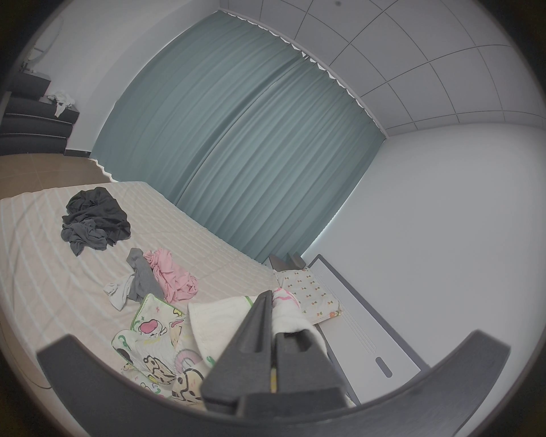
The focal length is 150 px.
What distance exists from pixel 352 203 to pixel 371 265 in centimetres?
92.1

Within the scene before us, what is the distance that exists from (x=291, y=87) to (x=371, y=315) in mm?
2385

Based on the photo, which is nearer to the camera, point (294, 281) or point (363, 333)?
point (363, 333)

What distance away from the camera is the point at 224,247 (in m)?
1.31

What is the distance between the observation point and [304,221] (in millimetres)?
1865

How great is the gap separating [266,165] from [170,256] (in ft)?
4.50

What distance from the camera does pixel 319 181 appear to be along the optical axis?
176.5cm

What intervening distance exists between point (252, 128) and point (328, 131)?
953mm

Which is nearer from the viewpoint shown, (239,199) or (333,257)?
(333,257)

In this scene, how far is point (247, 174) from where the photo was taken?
5.276 feet

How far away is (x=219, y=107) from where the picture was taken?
135.6cm

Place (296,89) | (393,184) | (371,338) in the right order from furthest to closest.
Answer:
(296,89)
(393,184)
(371,338)

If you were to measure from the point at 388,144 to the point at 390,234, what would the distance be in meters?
1.56

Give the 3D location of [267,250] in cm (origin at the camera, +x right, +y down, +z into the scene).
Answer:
(-6.0, 42.2, 189.7)

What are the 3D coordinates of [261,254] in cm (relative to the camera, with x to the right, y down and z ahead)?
(-13.1, 47.5, 189.4)

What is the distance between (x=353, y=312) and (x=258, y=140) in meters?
1.85

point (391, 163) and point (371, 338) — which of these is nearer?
point (371, 338)

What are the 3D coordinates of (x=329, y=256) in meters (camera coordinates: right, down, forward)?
(0.628, 0.418, 1.515)

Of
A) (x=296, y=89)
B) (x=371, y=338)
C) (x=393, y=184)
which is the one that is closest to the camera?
(x=371, y=338)

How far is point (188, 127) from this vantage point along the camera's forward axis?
1358 millimetres

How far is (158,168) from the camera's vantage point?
1408 millimetres

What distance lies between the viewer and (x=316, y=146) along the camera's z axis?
5.416 feet

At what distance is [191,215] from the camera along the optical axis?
5.257ft
